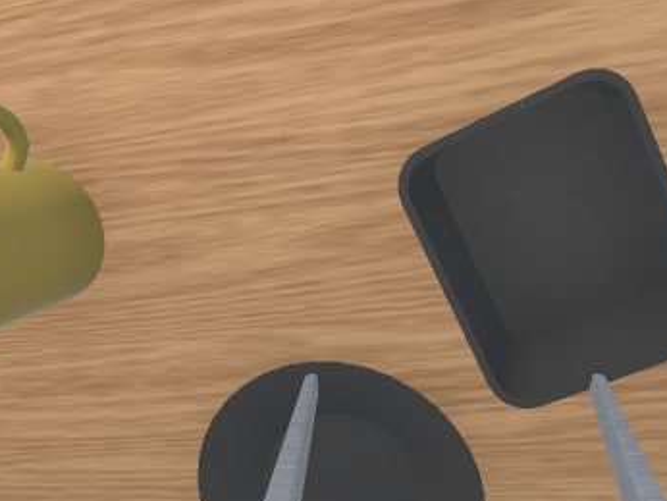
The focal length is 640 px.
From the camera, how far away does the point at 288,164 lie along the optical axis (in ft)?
1.146

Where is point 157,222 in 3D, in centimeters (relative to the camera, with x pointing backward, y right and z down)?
(-38.0, -9.7, -1.5)

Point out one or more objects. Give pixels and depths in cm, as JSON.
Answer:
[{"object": "plate", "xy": [359, 492], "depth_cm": 37.5}, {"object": "bin", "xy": [561, 241], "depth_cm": 31.1}]

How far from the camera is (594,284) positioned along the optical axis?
31.1 centimetres

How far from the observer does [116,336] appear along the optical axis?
404mm

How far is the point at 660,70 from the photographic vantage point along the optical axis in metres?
0.284

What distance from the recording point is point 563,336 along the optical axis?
0.309 meters

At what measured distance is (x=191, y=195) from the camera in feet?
1.213

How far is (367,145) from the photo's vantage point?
13.16 inches

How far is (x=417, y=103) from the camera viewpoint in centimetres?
32.2

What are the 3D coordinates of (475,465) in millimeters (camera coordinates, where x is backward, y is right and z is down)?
(-338, 77, 116)
